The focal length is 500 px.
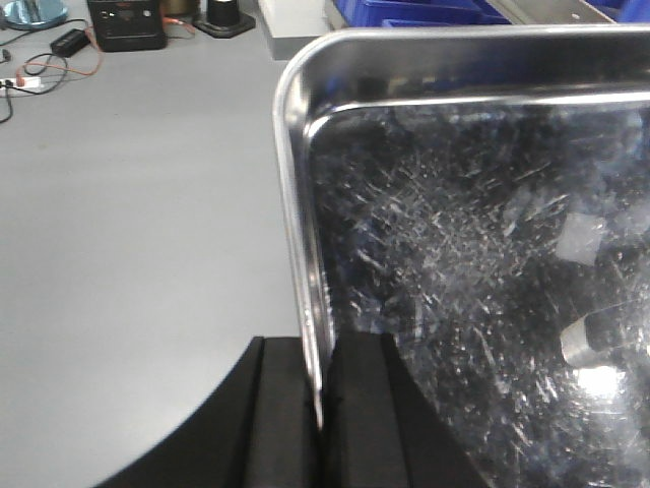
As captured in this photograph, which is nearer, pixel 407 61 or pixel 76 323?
pixel 407 61

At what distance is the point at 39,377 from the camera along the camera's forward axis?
121.0 cm

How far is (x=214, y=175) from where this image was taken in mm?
1831

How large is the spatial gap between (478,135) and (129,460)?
49.75 inches

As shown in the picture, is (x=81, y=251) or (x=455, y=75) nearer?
(x=455, y=75)

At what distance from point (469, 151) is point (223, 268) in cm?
140.4

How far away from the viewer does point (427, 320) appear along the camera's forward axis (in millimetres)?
152

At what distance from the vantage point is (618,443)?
17.4 cm

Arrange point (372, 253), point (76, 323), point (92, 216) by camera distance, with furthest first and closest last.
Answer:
point (92, 216)
point (76, 323)
point (372, 253)

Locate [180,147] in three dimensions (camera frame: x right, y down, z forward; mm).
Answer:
(-497, -271, 1923)

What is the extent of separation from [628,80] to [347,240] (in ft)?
0.559

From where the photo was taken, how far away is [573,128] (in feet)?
0.667

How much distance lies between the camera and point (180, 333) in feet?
4.385

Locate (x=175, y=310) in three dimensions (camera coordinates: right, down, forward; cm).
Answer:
(-36.8, 24.9, 137.0)

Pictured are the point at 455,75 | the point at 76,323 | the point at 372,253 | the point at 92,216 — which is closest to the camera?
the point at 372,253

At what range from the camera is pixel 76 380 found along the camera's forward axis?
1203 millimetres

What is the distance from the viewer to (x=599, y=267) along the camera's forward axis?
199mm

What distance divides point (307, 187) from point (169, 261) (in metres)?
1.366

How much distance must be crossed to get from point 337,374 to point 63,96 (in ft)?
7.494

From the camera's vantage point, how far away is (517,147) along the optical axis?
7.11 inches

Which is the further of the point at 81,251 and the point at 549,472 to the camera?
the point at 81,251

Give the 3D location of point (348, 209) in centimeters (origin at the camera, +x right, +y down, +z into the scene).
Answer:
(1.2, -0.3, 15.5)

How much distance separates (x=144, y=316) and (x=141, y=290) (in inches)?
3.31
